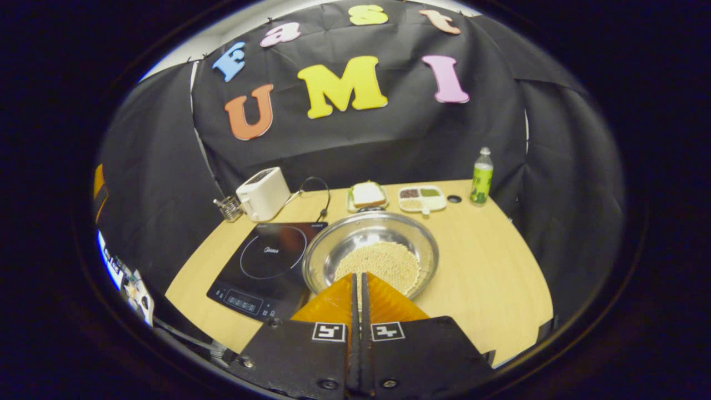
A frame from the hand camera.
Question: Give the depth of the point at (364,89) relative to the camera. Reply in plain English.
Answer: Roughly 632 mm.

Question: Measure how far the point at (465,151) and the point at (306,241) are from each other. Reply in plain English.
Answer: Looks like 842 mm.

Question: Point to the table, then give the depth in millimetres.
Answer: (489,261), 331 mm

